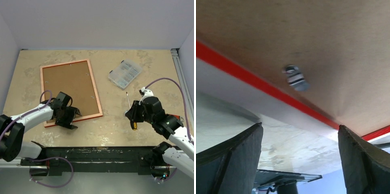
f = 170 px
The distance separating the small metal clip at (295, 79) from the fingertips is 68 mm.
